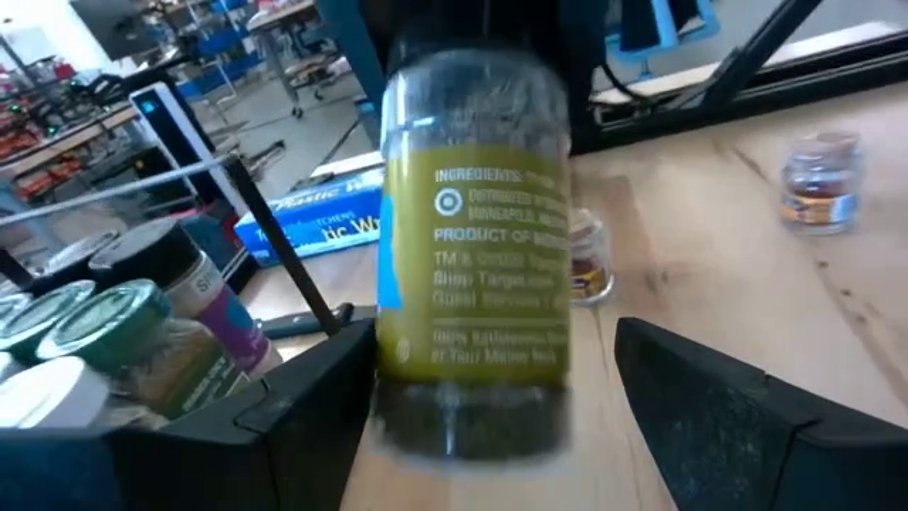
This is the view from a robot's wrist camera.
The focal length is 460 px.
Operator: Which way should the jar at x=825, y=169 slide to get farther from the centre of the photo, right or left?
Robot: right
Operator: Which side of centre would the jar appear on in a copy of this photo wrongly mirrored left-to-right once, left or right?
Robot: left
